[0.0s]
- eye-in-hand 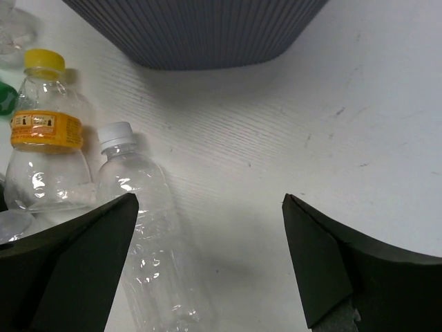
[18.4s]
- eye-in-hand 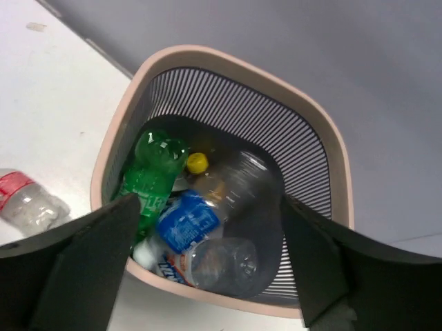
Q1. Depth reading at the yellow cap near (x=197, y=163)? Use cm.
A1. Approx. 44.0 centimetres.

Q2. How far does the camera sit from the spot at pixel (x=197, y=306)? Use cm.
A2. Approx. 47.1 centimetres.

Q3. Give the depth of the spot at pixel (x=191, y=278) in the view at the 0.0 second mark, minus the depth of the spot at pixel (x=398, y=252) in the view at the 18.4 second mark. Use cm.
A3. 20.7 centimetres.

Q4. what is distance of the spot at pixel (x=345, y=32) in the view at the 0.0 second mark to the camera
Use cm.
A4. Approx. 27.7 centimetres.

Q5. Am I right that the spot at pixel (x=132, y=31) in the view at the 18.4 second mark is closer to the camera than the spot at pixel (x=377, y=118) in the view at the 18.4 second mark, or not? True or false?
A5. False.

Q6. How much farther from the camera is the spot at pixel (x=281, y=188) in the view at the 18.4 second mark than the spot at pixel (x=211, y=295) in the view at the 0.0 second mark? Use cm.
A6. 12.3 centimetres.

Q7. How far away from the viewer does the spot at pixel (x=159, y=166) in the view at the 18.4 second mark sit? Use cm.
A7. Approx. 29.7 centimetres.

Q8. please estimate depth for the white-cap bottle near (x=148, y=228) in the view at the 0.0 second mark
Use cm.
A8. Approx. 28.0 centimetres.

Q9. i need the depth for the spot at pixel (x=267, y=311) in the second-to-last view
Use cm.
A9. Approx. 28.2 centimetres.

